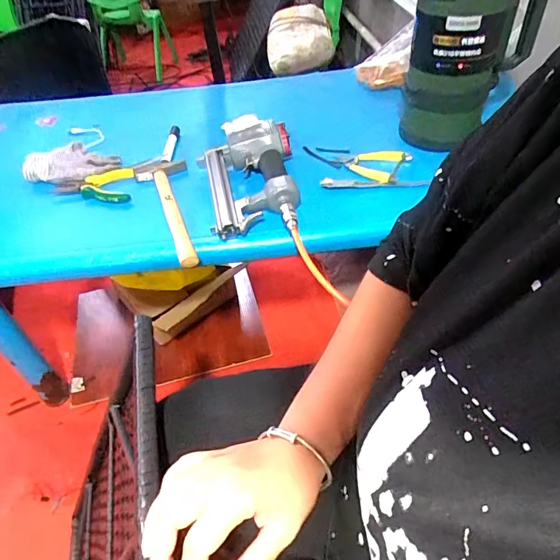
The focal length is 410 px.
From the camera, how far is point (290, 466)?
1.073 feet

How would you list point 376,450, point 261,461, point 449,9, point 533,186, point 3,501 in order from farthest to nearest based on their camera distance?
1. point 3,501
2. point 449,9
3. point 261,461
4. point 376,450
5. point 533,186

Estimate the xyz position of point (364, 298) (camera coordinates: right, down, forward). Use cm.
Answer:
(8.1, 1.8, 39.8)

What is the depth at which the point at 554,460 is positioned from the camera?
17.4 cm

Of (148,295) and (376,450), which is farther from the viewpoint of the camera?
(148,295)

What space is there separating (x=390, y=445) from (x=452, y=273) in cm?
11.1

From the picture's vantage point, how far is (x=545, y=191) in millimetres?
208

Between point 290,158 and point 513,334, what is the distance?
64.8 cm

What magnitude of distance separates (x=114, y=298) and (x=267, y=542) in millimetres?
1070

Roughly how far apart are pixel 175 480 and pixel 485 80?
0.760 meters

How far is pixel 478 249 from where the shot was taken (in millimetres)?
242

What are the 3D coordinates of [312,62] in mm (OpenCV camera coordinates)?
(139, -946, 1794)

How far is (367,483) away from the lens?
25.5 centimetres

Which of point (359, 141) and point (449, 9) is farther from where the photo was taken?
point (359, 141)

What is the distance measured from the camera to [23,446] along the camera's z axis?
95.4 centimetres

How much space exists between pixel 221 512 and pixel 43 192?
669 millimetres

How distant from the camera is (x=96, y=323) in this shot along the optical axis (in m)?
1.196

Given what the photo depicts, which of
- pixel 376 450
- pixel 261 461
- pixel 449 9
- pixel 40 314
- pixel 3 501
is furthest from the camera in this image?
pixel 40 314

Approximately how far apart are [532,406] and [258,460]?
20.9 cm

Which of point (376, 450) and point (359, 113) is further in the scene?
point (359, 113)

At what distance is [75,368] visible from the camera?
1.080 meters

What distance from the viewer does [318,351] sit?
1091 mm

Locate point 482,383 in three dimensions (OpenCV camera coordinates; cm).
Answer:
(9.9, 5.1, 20.3)
